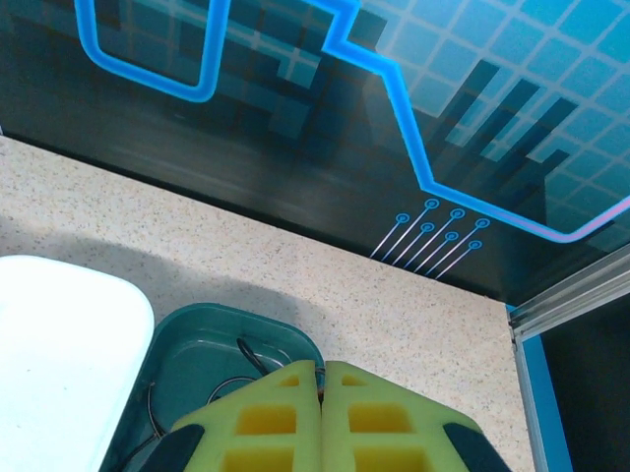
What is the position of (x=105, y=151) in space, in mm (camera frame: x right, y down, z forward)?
(-260, -109, 472)

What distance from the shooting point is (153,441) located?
0.341m

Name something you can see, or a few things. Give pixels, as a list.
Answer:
- black cable (244, 350)

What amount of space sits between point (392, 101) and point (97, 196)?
14.08 inches

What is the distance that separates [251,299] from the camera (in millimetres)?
456

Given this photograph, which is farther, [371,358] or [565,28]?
[371,358]

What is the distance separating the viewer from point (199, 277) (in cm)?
44.8

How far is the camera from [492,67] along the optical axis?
0.336 metres

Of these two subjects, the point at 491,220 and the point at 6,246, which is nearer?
the point at 6,246

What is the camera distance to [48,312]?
14.44 inches

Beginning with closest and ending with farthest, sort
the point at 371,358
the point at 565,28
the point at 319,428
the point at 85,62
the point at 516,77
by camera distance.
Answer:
the point at 319,428 → the point at 565,28 → the point at 516,77 → the point at 85,62 → the point at 371,358

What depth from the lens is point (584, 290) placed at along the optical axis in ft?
1.703

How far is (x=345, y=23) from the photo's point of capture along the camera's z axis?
1.068ft

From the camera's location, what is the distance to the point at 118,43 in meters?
0.364

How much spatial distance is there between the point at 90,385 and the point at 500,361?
499 millimetres

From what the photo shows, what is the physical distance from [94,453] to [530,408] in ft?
1.699

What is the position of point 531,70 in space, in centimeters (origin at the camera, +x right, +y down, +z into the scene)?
(18.7, -14.8, 33.3)

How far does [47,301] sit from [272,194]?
26.5 centimetres
